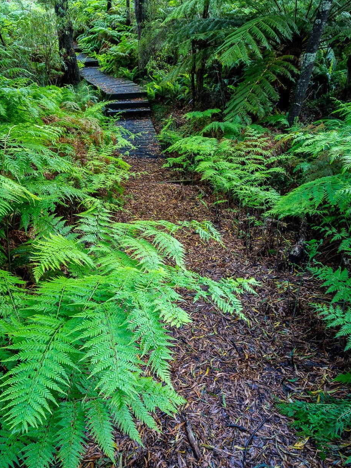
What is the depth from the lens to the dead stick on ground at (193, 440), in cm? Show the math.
Edges: (183, 416), (199, 459)
Physical size across the view ≈ 28.9 cm
Size in pixels = √((199 − 183)² + (459 − 416)²) = 46 px
Focal length ≈ 280 px
Distance = focal length × physical size ÷ size in pixels = 280 × 28.9 ÷ 46 = 175.9 cm
